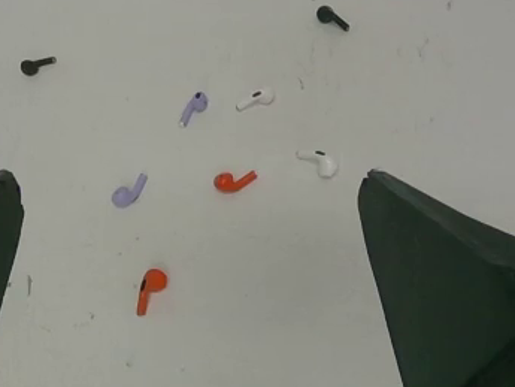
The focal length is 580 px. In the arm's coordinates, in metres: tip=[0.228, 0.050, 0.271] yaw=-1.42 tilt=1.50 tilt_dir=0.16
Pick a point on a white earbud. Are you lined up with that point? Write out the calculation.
White earbud: at (329, 168)
Where the gripper would land, going straight down: (273, 383)
Error right in the picture ≈ 0.052 m
Error up in the picture ≈ 0.144 m
Picture right, in the arm's axes = (cos(yaw), sin(yaw)) = (cos(-1.42), sin(-1.42)) = (0.150, -0.989)
Picture up, in the arm's axes = (-sin(yaw), cos(yaw)) = (0.989, 0.150)
Move = error right · picture right + error up · picture up = 0.052 · (0.150, -0.989) + 0.144 · (0.989, 0.150) = (0.150, -0.030) m
New position = tip + move = (0.228, 0.050) + (0.150, -0.030) = (0.378, 0.020) m
Distance to move = √(0.150² + (-0.030)²) = 0.153 m
Lined up (within 0.02 m)? 0.153 ≥ 0.02, so no
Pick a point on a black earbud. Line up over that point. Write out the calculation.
Black earbud: at (324, 12)
Where the gripper would land, going straight down: (273, 383)
Error right in the picture ≈ 0.068 m
Error up in the picture ≈ 0.297 m
Picture right, in the arm's axes = (cos(yaw), sin(yaw)) = (cos(-1.42), sin(-1.42)) = (0.150, -0.989)
Picture up, in the arm's axes = (-sin(yaw), cos(yaw)) = (0.989, 0.150)
Move = error right · picture right + error up · picture up = 0.068 · (0.150, -0.989) + 0.297 · (0.989, 0.150) = (0.304, -0.023) m
New position = tip + move = (0.228, 0.050) + (0.304, -0.023) = (0.532, 0.027) m
Distance to move = √(0.304² + (-0.023)²) = 0.305 m
Lined up before moving (within 0.02 m)? 0.305 ≥ 0.02, so no
